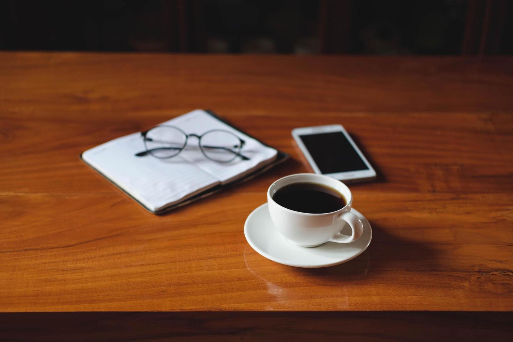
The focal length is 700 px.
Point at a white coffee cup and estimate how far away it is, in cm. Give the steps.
Position in the image: (313, 222)
Edge pixels: (267, 201), (363, 229)
Span in pixels = sqrt((363 - 267)^2 + (229 - 201)^2) = 100 px
Real span ≈ 10.6 cm
Distance from the camera = focal length * real span / span in pixels = 700 * 10.6 / 100 = 74.2 cm
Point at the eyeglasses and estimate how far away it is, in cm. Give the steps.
Position in the image: (178, 141)
Edge pixels: (143, 139), (242, 146)
Span in pixels = sqrt((242 - 143)^2 + (146 - 139)^2) = 99 px
Real span ≈ 13.7 cm
Distance from the camera = focal length * real span / span in pixels = 700 * 13.7 / 99 = 96.9 cm
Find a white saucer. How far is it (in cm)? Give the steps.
Position in the image: (296, 253)
Edge pixels: (244, 233), (364, 250)
Span in pixels = sqrt((364 - 244)^2 + (250 - 233)^2) = 121 px
Real span ≈ 13.2 cm
Distance from the camera = focal length * real span / span in pixels = 700 * 13.2 / 121 = 76.4 cm
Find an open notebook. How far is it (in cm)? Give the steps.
Position in the image: (178, 168)
Edge pixels: (87, 163), (287, 156)
Span in pixels = sqrt((287 - 87)^2 + (163 - 156)^2) = 200 px
Real span ≈ 26.0 cm
Distance from the camera = focal length * real span / span in pixels = 700 * 26.0 / 200 = 91.0 cm
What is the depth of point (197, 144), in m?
0.976
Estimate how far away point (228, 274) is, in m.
0.749
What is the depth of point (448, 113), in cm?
107.8
